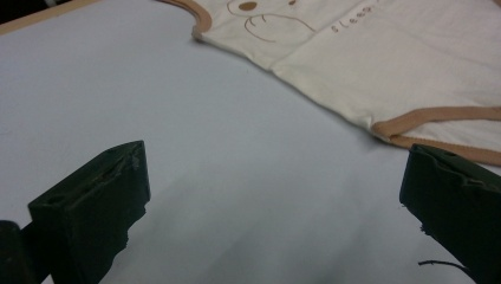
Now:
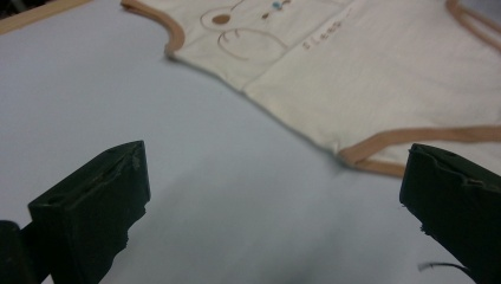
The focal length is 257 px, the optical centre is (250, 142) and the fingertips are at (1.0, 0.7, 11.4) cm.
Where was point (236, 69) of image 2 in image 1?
[263, 50]
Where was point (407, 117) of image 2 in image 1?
[446, 96]
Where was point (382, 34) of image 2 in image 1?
[416, 18]
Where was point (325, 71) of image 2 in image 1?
[355, 52]
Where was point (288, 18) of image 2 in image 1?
[316, 4]
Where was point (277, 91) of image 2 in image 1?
[305, 70]
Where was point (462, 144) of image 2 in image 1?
out of view
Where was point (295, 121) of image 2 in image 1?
[325, 98]
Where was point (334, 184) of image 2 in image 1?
[365, 163]
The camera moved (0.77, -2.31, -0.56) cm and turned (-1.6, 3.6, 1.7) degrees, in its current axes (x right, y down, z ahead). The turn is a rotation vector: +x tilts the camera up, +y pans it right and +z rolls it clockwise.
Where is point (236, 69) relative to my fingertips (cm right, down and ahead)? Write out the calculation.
Match in image 1: (263, 50)
Lens distortion: small
Corrected for the turn = (263, 50) rotated by (1.6, -3.6, -1.7) degrees = (244, 42)
Shift in y = 42 - 69 = -27 px
Pixels from centre = 42 - 142 = -100 px
Depth = (focal length × move down - pixels from centre × move ahead) / shift = (257 × (-2.31) - (-100) × (-0.56)) / (-27) = (-593.67 - 56) / (-27) = -649.67 / (-27) = 24.1 cm
Right of the camera = (x - centre x) × depth / focal length = (236 - 250) × 24.1 / 257 = -1.3 cm
Down from the camera = (y - centre y) × depth / focal length = (69 - 142) × 24.1 / 257 = -6.8 cm
From the fingertips = (right, down, depth) - fingertips = (-1.3, -6.8, 24.1) - (1.0, 0.7, 11.4) = (-2.3, -7.5, 12.7) cm
Between the fingers? no
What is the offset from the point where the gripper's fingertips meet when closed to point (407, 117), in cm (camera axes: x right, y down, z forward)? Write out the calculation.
Match in image 1: (446, 96)
Lens distortion: small
Corrected for the turn = (446, 96) rotated by (1.6, -3.6, -1.7) degrees = (421, 85)
Shift in y = 85 - 117 = -32 px
Pixels from centre = 85 - 142 = -57 px
Depth = (focal length × move down - pixels from centre × move ahead) / shift = (257 × (-2.31) - (-57) × (-0.56)) / (-32) = (-593.67 - 31.92) / (-32) = -625.59 / (-32) = 19.5 cm
Right of the camera = (x - centre x) × depth / focal length = (407 - 250) × 19.5 / 257 = 11.9 cm
Down from the camera = (y - centre y) × depth / focal length = (117 - 142) × 19.5 / 257 = -1.9 cm
From the fingertips = (right, down, depth) - fingertips = (11.9, -1.9, 19.5) - (1.0, 0.7, 11.4) = (10.9, -2.6, 8.1) cm
Between the fingers? no
